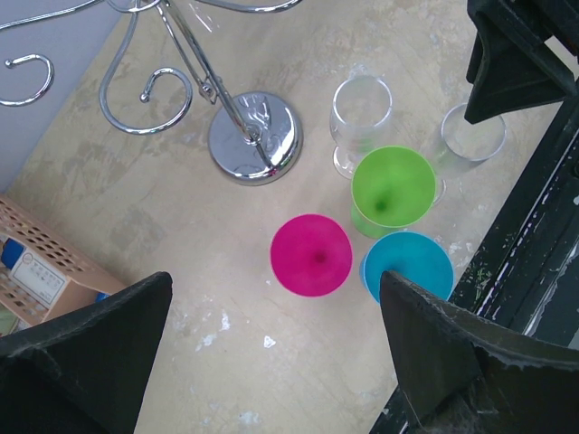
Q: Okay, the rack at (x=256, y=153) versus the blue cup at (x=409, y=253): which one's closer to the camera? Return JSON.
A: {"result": "blue cup"}
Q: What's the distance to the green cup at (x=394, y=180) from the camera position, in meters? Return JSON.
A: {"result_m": 0.411}
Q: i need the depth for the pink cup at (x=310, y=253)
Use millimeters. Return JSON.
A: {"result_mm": 360}
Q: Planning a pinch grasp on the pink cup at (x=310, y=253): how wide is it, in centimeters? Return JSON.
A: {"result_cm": 8.2}
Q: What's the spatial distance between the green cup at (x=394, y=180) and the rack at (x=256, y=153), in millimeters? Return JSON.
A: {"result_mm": 216}
